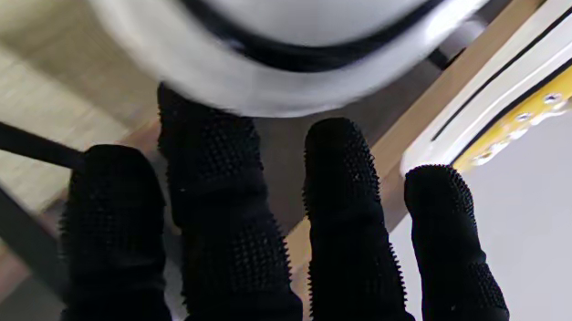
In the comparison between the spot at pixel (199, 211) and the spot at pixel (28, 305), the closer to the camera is the spot at pixel (199, 211).
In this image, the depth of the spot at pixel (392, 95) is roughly 46.5 centimeters.
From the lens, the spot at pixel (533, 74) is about 24.1 centimeters away.
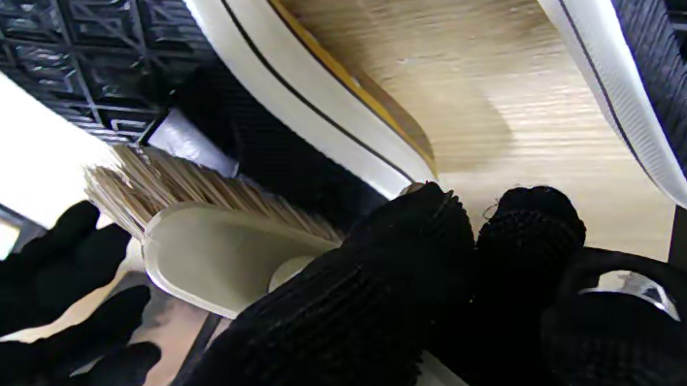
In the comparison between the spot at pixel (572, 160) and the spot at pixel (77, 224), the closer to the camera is the spot at pixel (572, 160).
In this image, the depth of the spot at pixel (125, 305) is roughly 27.2 centimeters.
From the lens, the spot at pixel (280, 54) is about 18.5 centimeters away.
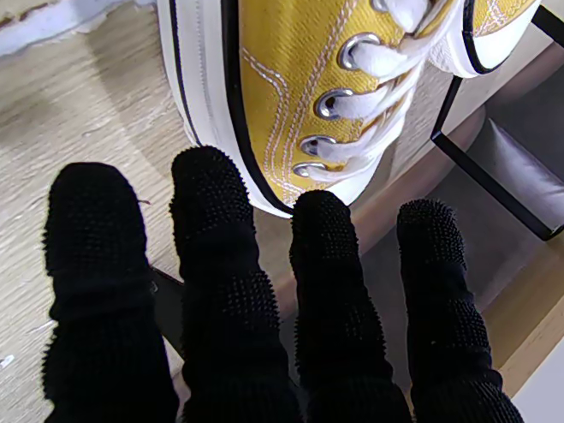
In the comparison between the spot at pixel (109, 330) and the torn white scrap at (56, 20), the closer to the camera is the spot at pixel (109, 330).
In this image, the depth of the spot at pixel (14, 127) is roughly 12.9 centimeters.
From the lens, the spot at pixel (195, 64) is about 12.5 centimeters away.
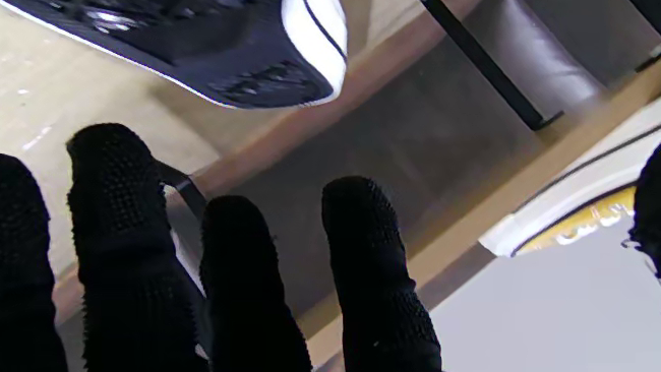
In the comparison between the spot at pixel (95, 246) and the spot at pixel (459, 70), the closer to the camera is the spot at pixel (95, 246).
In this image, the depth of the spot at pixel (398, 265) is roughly 12.2 centimeters.
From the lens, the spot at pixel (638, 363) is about 47.0 centimeters away.
